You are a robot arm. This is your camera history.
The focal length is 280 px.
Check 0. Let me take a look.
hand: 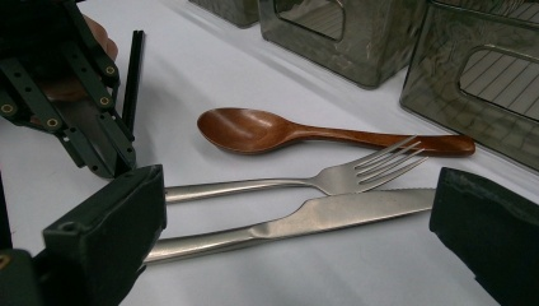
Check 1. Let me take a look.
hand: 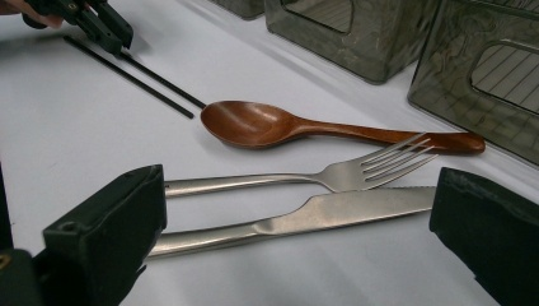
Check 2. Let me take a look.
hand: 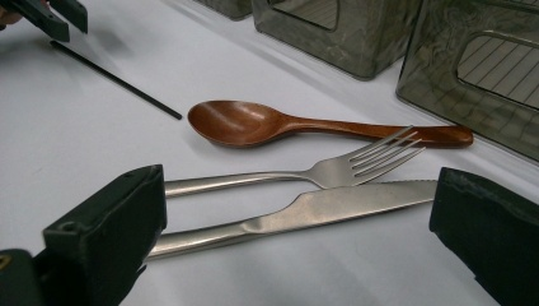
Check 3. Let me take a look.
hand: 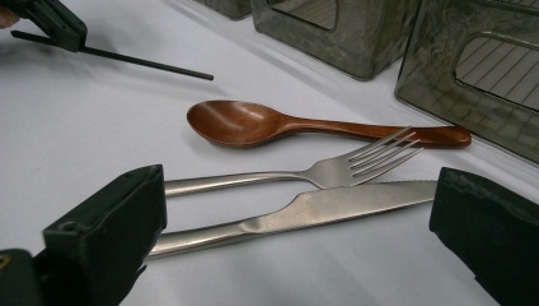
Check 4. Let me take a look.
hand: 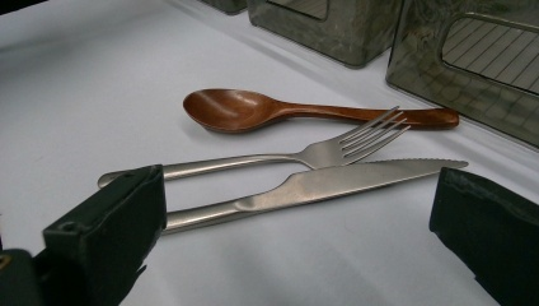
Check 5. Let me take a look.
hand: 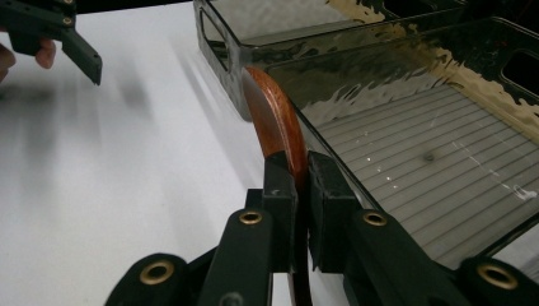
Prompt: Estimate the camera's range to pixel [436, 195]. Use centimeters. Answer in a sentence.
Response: In this image, the depth of pixel [436, 195] is roughly 21.6 centimetres.

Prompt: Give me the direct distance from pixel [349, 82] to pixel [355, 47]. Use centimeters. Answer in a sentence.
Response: Going straight from pixel [349, 82] to pixel [355, 47] covers 3.1 centimetres.

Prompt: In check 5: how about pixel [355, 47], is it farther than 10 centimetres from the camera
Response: yes

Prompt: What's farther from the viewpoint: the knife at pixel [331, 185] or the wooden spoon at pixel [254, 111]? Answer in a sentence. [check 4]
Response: Comparing how far the knife at pixel [331, 185] and the wooden spoon at pixel [254, 111] are from the camera, the farther is the wooden spoon.

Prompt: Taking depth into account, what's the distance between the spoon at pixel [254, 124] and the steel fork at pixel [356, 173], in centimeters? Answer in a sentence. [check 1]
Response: The vector from the spoon at pixel [254, 124] to the steel fork at pixel [356, 173] has a length of 7.6 centimetres.

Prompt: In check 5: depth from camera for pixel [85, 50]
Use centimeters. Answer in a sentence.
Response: The photo places pixel [85, 50] at a depth of 21.5 centimetres.

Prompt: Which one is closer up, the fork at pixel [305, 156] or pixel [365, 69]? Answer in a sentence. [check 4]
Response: Checking the fork at pixel [305, 156] against pixel [365, 69], the one with less depth is the fork at pixel [305, 156].

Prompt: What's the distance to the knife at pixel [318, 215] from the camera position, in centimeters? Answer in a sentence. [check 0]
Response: Measured from the camera, the knife at pixel [318, 215] is 15.6 centimetres away.

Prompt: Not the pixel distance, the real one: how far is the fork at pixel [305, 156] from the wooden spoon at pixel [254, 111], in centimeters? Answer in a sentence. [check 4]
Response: The distance separating the fork at pixel [305, 156] and the wooden spoon at pixel [254, 111] is roughly 5.0 centimetres.

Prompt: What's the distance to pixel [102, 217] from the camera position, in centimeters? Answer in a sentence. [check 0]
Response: The distance from the camera to pixel [102, 217] comes out to 5.9 centimetres.

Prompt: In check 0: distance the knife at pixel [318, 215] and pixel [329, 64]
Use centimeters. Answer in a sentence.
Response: The straight-line distance between the knife at pixel [318, 215] and pixel [329, 64] is 14.7 centimetres.

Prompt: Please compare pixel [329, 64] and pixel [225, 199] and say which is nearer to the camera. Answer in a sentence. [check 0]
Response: Of pixel [329, 64] and pixel [225, 199], the shallower in depth is pixel [225, 199].

